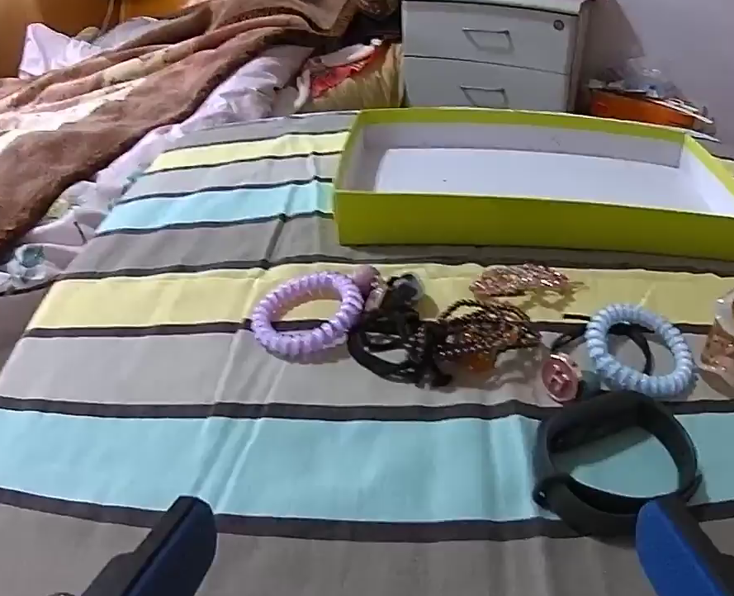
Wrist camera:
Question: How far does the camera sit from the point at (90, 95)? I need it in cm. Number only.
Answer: 104.3

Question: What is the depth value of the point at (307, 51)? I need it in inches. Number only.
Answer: 40.2

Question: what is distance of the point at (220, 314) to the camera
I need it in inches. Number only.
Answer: 10.0

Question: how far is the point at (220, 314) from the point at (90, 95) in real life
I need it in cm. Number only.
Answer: 112.2

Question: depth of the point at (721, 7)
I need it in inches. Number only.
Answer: 39.4

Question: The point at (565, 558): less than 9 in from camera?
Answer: Yes

